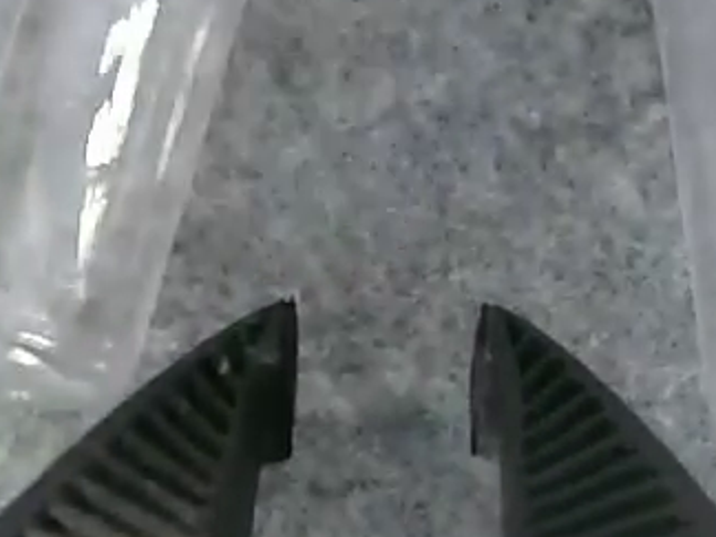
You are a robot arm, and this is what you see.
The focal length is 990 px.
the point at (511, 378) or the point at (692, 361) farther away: The point at (692, 361)
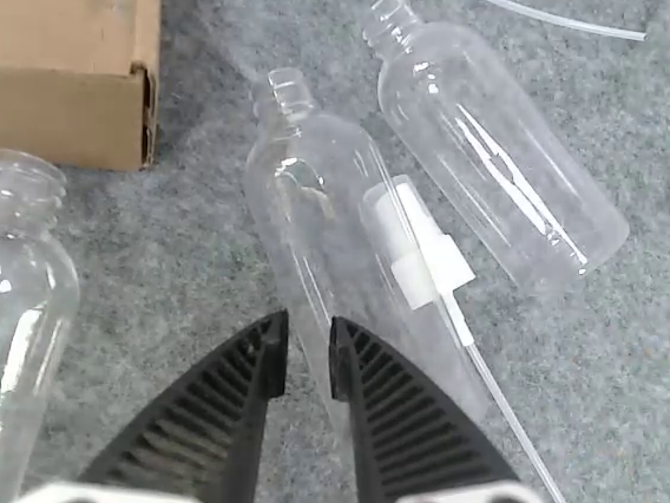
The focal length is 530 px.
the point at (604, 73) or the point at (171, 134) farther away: The point at (604, 73)
